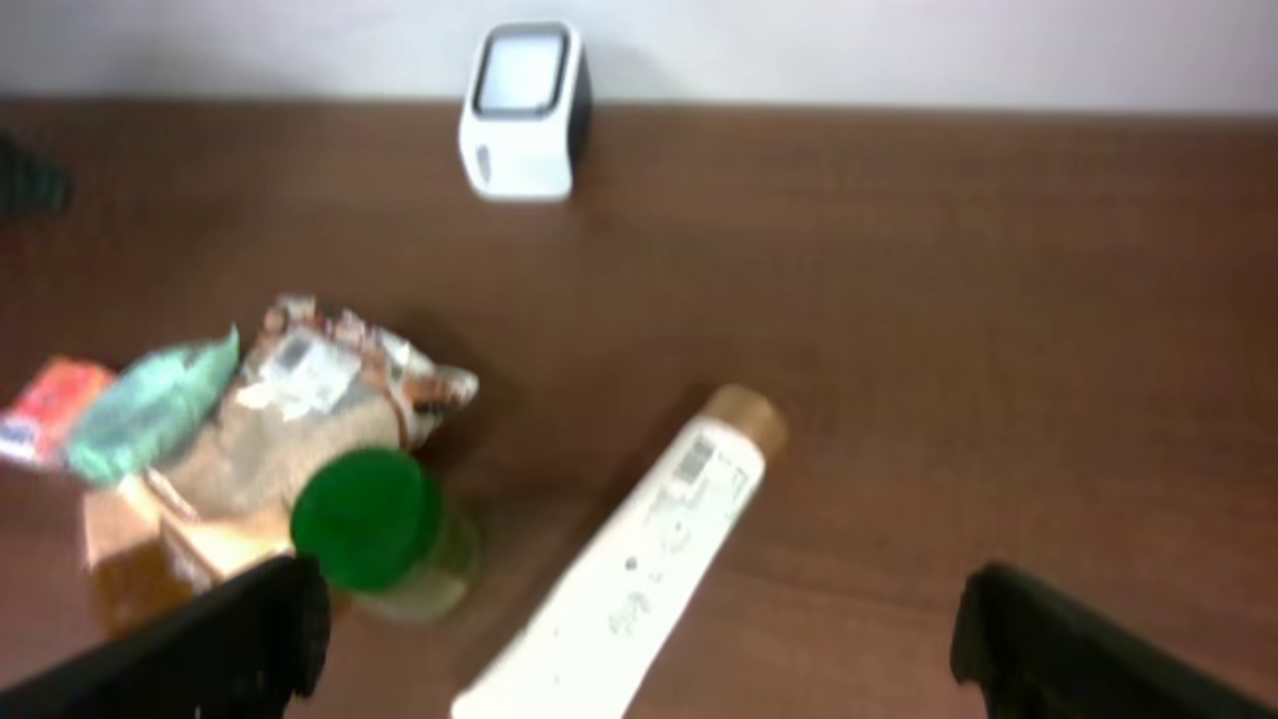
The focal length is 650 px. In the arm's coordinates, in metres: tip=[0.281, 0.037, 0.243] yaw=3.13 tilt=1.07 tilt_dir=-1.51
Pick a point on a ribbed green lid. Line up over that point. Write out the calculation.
Ribbed green lid: at (370, 502)
Spot straight below the gripper: below the image
Offset right in the image ≈ -0.147 m
Offset up in the image ≈ 0.096 m
Image right, in the arm's axes = (cos(yaw), sin(yaw)) = (cos(3.13), sin(3.13)) = (-1.000, 0.012)
Image up, in the arm's axes = (-sin(yaw), cos(yaw)) = (-0.012, -1.000)
Move = offset right × image right + offset up × image up = -0.147 × (-1.000, 0.012) + 0.096 × (-0.012, -1.000) = (0.146, -0.098) m
Goal = tip + move = (0.281, 0.037) + (0.146, -0.098) = (0.427, -0.061) m
Distance to move = √(0.146² + (-0.098)²) = 0.176 m
Lined up to begin with (within 0.02 m)? 0.176 ≥ 0.02, so no
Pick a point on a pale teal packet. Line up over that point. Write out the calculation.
Pale teal packet: at (140, 422)
Spot straight below the gripper: below the image
Offset right in the image ≈ -0.346 m
Offset up in the image ≈ 0.179 m
Image right, in the arm's axes = (cos(yaw), sin(yaw)) = (cos(3.13), sin(3.13)) = (-1.000, 0.012)
Image up, in the arm's axes = (-sin(yaw), cos(yaw)) = (-0.012, -1.000)
Move = offset right × image right + offset up × image up = -0.346 × (-1.000, 0.012) + 0.179 × (-0.012, -1.000) = (0.344, -0.183) m
Goal = tip + move = (0.281, 0.037) + (0.344, -0.183) = (0.625, -0.146) m
Distance to move = √(0.344² + (-0.183)²) = 0.390 m
Lined up to begin with (within 0.02 m)? 0.390 ≥ 0.02, so no
